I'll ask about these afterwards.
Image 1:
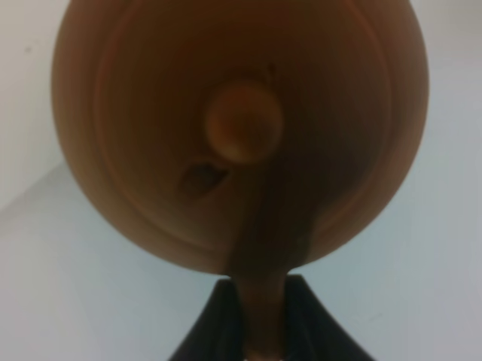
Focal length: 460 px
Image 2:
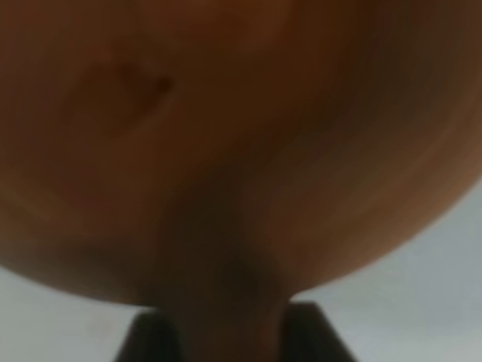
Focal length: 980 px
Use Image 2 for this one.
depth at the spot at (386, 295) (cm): 18.1
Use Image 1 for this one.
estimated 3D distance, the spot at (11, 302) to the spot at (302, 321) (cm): 30.1
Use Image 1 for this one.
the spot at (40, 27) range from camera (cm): 26.4
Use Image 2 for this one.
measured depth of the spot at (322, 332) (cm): 11.0
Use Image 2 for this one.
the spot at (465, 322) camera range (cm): 18.2
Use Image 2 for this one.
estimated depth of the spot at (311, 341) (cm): 10.6
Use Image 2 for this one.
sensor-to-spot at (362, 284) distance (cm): 18.1
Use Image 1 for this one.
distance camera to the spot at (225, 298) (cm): 10.4
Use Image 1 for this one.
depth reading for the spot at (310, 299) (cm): 10.5
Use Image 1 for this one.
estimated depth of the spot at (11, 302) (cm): 33.0
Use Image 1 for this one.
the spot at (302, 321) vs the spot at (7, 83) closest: spot at (302, 321)
